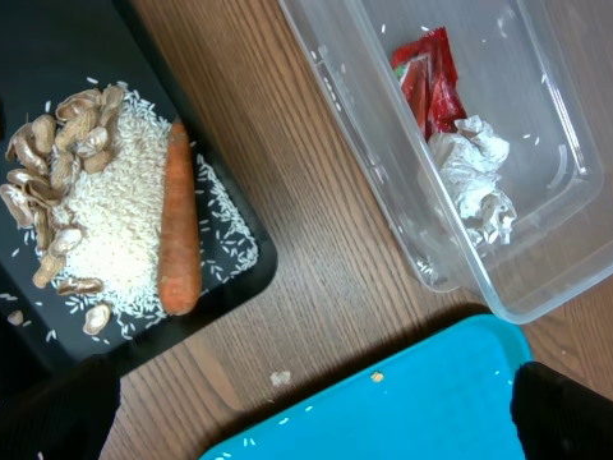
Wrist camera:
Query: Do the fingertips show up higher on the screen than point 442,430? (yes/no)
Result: Yes.
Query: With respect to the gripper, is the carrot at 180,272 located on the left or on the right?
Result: Left.
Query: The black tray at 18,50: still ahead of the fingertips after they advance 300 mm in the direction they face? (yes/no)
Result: No.
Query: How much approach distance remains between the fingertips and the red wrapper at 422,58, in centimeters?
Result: 24.4 cm.
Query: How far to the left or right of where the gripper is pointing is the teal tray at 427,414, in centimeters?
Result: Right by 9.4 cm.
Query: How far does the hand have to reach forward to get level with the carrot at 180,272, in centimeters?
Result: 15.4 cm.
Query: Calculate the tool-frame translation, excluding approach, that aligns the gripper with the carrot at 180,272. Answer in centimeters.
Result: Left by 8.7 cm; down by 6.7 cm.
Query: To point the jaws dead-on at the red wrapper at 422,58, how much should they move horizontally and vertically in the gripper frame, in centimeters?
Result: Right by 7.3 cm; up by 5.4 cm.
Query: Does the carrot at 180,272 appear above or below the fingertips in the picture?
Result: Above.
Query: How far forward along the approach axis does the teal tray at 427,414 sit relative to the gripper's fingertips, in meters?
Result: 0.178 m.
